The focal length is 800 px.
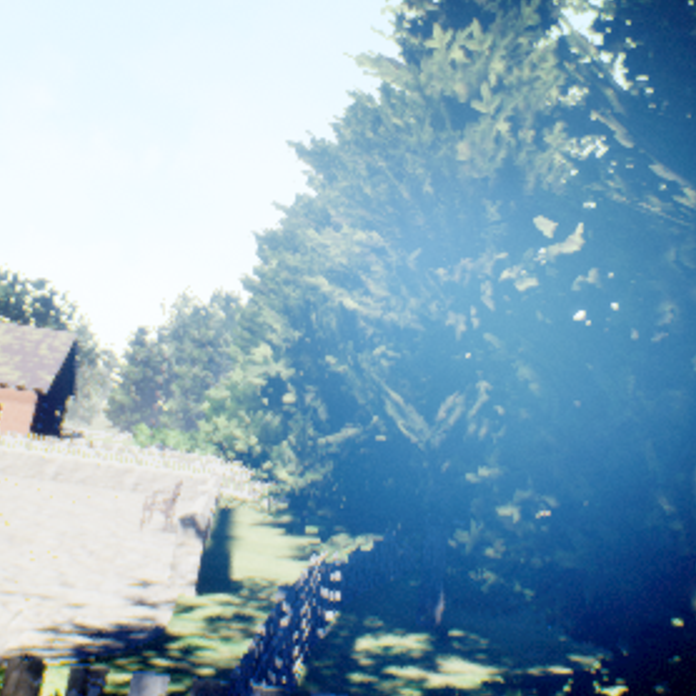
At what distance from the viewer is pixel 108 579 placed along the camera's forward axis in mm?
12083

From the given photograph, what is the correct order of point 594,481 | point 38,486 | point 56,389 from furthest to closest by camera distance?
point 56,389 > point 38,486 > point 594,481

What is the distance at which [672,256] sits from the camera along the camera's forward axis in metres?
5.34

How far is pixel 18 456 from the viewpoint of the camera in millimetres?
26310

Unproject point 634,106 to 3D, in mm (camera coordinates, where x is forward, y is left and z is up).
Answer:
(6179, -2292, 1946)

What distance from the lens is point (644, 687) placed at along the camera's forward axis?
210 inches

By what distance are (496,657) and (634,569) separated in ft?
22.1

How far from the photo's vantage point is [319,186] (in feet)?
78.7

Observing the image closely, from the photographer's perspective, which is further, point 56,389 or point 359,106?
point 56,389

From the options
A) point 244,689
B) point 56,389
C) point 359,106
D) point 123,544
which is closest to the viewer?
point 244,689

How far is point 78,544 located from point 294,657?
7876 millimetres

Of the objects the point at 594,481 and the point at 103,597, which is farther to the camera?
the point at 103,597

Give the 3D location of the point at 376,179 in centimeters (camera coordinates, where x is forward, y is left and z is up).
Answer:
(1209, -45, 265)

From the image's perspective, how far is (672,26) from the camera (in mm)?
5917

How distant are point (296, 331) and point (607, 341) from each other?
7.10 metres

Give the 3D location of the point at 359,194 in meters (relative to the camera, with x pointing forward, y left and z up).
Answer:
(11.87, -0.17, 2.37)

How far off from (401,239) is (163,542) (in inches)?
327

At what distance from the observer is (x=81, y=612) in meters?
9.94

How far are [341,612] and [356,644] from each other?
75.7 inches

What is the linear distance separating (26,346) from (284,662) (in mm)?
54771

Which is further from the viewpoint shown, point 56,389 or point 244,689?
point 56,389

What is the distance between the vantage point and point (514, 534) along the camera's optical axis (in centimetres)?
581

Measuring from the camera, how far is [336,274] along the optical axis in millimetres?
18024
